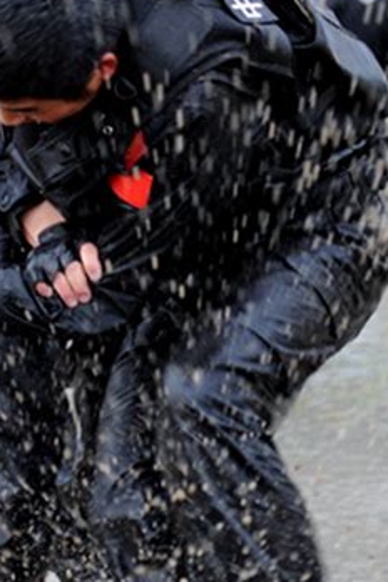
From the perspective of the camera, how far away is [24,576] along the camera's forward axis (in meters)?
8.51

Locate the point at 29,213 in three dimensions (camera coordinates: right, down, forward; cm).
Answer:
(-30, -14, 832)

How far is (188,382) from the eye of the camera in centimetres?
786

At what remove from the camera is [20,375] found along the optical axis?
8529 millimetres

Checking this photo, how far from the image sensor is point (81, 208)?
8.08 m

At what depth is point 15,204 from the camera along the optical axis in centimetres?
834

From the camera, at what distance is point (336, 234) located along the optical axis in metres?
8.26

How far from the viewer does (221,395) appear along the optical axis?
781 centimetres

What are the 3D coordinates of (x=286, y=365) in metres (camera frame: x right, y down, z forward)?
(0.16, 0.13, 7.98)

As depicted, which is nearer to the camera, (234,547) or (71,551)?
(234,547)

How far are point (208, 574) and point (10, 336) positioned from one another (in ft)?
2.53

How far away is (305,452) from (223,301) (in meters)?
3.83

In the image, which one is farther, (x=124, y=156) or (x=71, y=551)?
(x=71, y=551)

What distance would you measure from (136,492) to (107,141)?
0.70 m

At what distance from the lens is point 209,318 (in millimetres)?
8041

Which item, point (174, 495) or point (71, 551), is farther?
point (71, 551)

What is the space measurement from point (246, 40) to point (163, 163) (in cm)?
25

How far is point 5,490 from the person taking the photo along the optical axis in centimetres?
841

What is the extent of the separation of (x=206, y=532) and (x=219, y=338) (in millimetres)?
337

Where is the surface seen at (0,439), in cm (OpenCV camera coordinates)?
(-35, 27, 848)

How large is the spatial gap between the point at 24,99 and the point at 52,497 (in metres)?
1.40
